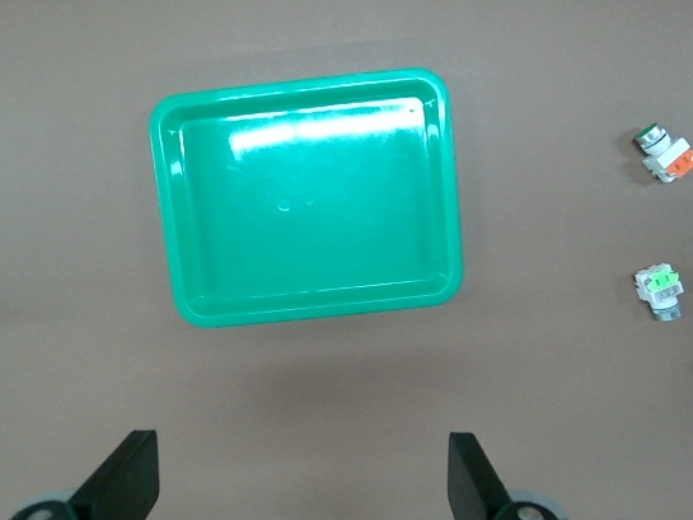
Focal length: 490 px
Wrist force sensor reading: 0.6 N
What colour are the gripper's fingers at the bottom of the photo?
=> The gripper's fingers are black.
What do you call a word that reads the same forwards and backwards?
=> It is called a palindrome.
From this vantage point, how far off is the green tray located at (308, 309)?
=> about 560 millimetres
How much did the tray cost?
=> Can't tell from the photo.
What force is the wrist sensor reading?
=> The wrist force sensor reads 0.6 N.
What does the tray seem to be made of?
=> It seems to be made of shiny plastic.
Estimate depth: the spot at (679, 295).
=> about 596 millimetres
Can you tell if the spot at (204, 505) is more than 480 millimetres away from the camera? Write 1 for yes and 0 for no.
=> 1
